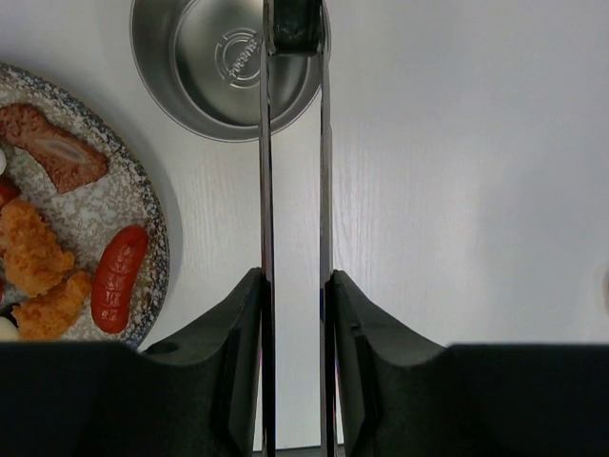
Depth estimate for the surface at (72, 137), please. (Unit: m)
0.265m
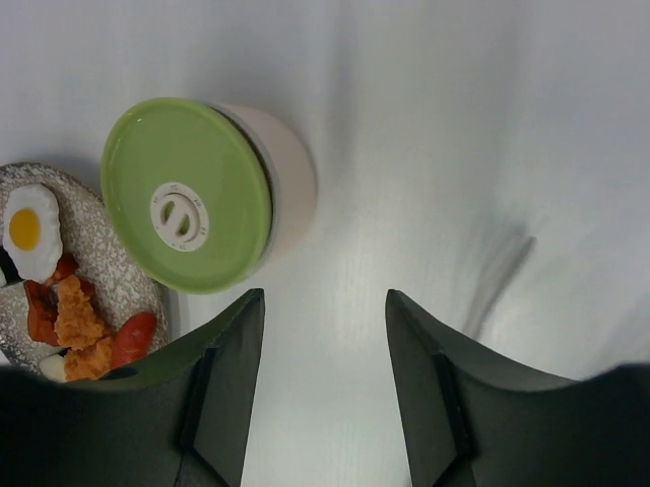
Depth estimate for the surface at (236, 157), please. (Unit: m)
0.209m
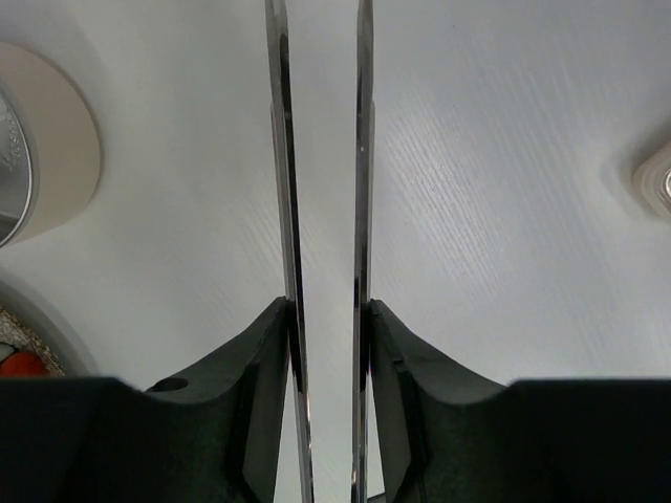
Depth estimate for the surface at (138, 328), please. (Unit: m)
0.296m
